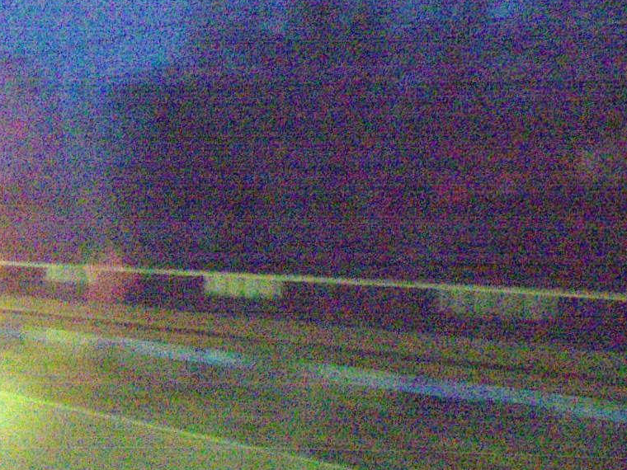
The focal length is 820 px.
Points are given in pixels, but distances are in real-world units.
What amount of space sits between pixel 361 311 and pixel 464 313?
10.6 feet

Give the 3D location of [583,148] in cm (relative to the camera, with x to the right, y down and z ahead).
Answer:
(917, -300, 3135)

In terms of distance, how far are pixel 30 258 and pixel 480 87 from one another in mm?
23426

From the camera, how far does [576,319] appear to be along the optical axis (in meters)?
24.3

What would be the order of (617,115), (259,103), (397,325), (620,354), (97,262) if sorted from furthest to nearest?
(259,103), (617,115), (397,325), (620,354), (97,262)

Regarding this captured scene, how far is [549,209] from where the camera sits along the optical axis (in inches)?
1209

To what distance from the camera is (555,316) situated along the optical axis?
25.6 metres

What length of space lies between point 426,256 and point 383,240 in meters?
3.88

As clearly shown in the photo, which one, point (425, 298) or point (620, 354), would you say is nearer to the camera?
point (620, 354)

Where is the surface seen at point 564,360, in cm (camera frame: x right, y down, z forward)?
(617, 307, 2294)

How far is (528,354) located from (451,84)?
42.5 ft

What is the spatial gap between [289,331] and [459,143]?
27.9 feet

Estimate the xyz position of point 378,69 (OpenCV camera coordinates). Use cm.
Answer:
(246, -644, 3391)

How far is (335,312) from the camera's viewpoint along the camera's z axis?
90.6 ft

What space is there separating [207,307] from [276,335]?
133 inches

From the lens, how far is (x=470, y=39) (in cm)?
3440

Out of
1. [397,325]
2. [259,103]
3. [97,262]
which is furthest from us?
[259,103]

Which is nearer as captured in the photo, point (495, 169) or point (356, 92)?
point (495, 169)

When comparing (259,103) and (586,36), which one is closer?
(586,36)

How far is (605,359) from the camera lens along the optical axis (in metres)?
23.1

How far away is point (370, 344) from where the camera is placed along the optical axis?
25239 millimetres

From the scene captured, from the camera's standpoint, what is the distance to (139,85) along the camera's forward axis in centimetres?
5449

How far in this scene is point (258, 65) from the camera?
34442mm
